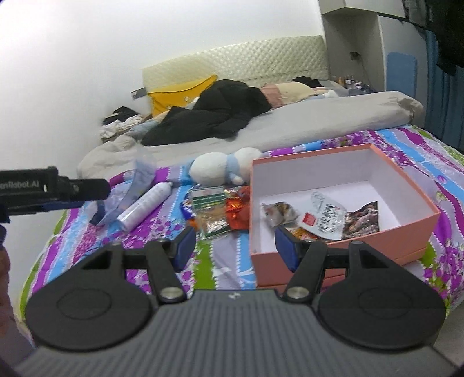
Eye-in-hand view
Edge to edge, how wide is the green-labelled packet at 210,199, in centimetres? Approx. 8.0 cm.
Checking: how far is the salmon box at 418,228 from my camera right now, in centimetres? Approx. 25.1 cm.
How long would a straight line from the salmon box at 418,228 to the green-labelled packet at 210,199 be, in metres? Approx. 0.481 m.
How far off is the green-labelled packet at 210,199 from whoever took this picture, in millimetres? Approx. 563 mm.
